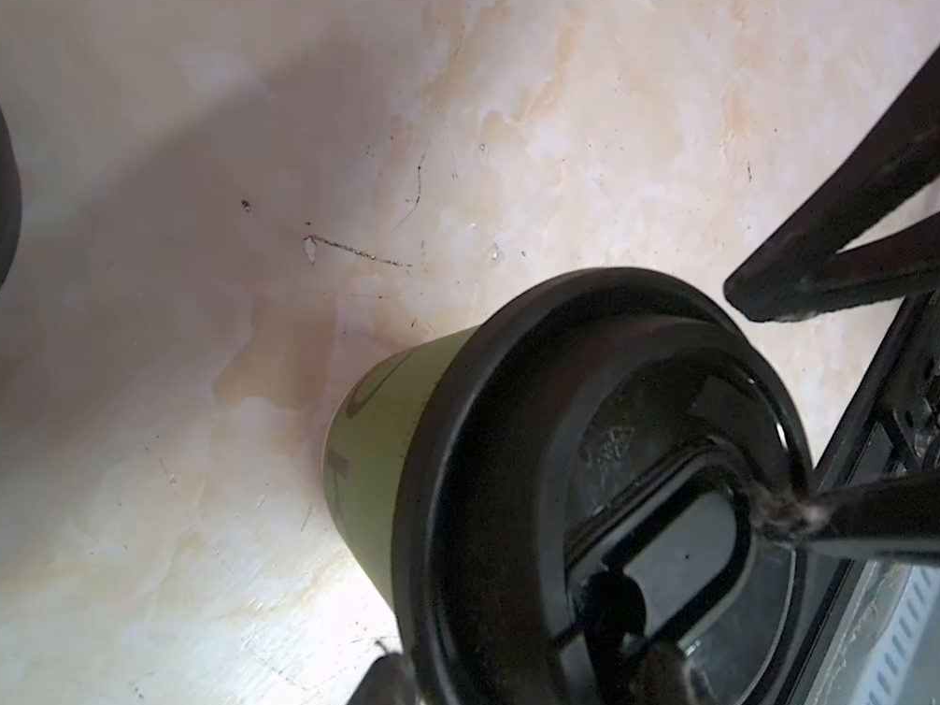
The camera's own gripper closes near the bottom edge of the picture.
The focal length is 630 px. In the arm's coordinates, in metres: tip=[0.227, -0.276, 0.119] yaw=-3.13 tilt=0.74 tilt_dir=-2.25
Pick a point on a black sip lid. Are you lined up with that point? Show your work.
Black sip lid: pixel (583, 526)
Going straight down, the gripper lands at: (515, 695)
Offset right in the picture ≈ 0.007 m
Offset up in the picture ≈ 0.024 m
Picture right, in the arm's axes = (cos(yaw), sin(yaw)) = (cos(-3.13), sin(-3.13)) = (-1.000, -0.012)
Picture up, in the arm's axes = (-sin(yaw), cos(yaw)) = (0.012, -1.000)
Move = offset right * picture right + offset up * picture up = 0.007 * (-1.000, -0.012) + 0.024 * (0.012, -1.000) = (-0.007, -0.024) m
New position = tip + move = (0.227, -0.276) + (-0.007, -0.024) = (0.220, -0.300) m
Distance to move = sqrt((-0.007)^2 + (-0.024)^2) = 0.025 m
Lined up (within 0.02 m)? 0.025 >= 0.02, so no
